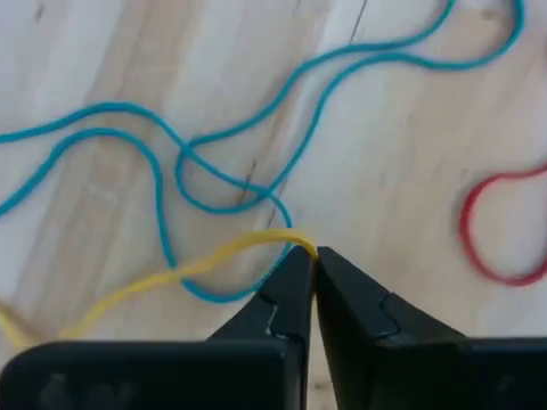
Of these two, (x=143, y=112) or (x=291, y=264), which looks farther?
(x=143, y=112)

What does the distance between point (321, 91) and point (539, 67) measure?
8.7 cm

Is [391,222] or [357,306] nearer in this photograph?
[357,306]

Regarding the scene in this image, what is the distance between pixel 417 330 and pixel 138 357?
0.150 feet

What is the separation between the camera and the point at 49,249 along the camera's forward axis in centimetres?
12.9

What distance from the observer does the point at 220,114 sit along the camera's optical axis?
13.4 cm

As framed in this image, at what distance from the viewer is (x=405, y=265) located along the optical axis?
133 mm

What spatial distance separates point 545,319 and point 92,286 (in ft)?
0.538

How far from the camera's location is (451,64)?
0.139 meters

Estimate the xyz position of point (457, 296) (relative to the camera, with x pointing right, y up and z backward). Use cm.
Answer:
(6.7, -3.4, -13.3)

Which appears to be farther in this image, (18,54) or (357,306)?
(18,54)

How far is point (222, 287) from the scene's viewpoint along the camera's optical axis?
13.1cm

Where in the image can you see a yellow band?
(128,289)

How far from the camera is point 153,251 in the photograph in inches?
5.14

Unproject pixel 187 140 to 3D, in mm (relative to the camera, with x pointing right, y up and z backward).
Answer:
(-31, 23, -133)

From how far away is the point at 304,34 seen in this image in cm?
13.7

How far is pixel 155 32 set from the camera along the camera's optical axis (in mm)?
135

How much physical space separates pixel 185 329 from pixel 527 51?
0.166m
